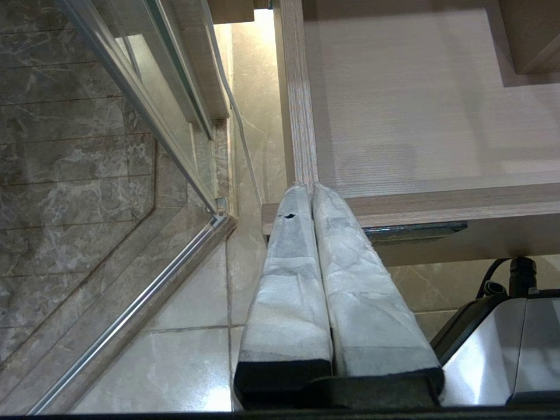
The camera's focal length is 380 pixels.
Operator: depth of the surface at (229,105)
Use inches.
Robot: ~24.4 inches.
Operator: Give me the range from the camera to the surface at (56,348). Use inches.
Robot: ~20.4 inches.
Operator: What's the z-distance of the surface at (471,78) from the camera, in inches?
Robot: ~16.5 inches.
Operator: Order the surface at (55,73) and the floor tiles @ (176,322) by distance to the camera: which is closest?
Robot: The floor tiles @ (176,322).
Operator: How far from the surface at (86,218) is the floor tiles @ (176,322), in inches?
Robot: ~8.4 inches.
